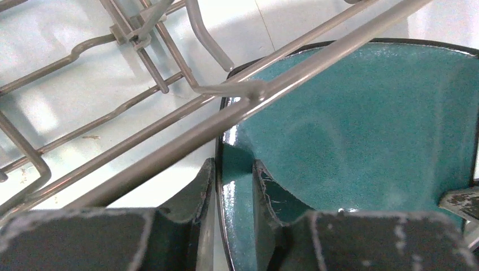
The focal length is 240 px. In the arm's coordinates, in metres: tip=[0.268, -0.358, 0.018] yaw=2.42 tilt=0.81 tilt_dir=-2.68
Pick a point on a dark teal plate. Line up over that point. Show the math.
Dark teal plate: pixel (363, 142)
Going straight down, the gripper lands at: (237, 164)
Gap right in the picture ≈ 0.088 m
Gap up in the picture ≈ 0.010 m
Picture right, in the arm's axes = (cos(yaw), sin(yaw)) = (cos(2.42), sin(2.42)) = (-0.751, 0.661)
Picture up, in the arm's axes = (-sin(yaw), cos(yaw)) = (-0.661, -0.751)
Move = gap right · picture right + gap up · picture up = 0.088 · (-0.751, 0.661) + 0.010 · (-0.661, -0.751) = (-0.073, 0.051) m
New position = tip + move = (0.268, -0.358) + (-0.073, 0.051) = (0.195, -0.307) m
Distance to move = √((-0.073)² + 0.051²) = 0.089 m
Lined up already (within 0.02 m)? 0.089 ≥ 0.02, so no
